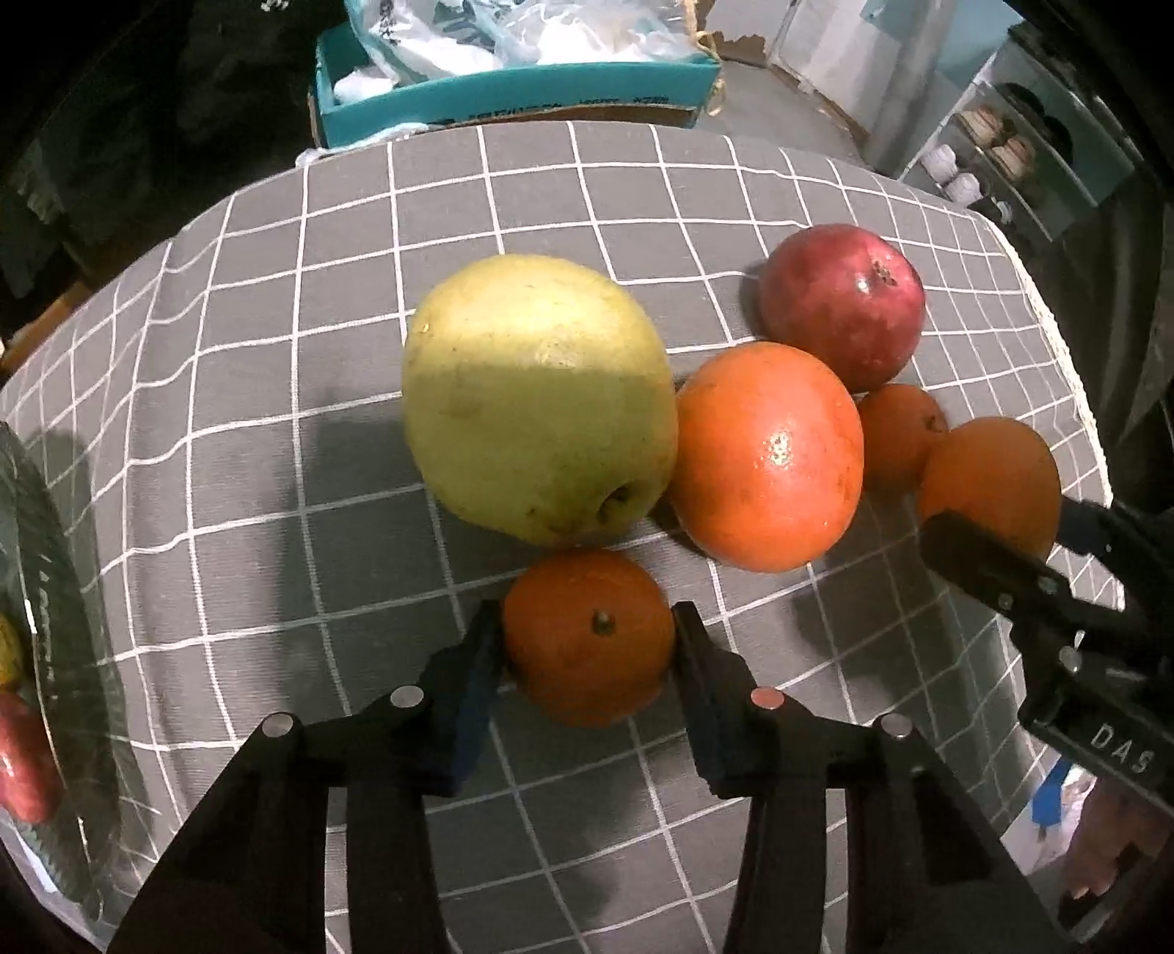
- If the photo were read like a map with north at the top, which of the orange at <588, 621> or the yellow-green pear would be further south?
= the orange
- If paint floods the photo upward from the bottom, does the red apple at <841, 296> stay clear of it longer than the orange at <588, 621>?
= yes
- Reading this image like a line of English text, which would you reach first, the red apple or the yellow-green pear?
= the yellow-green pear
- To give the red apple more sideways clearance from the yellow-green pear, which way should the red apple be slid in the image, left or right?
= right
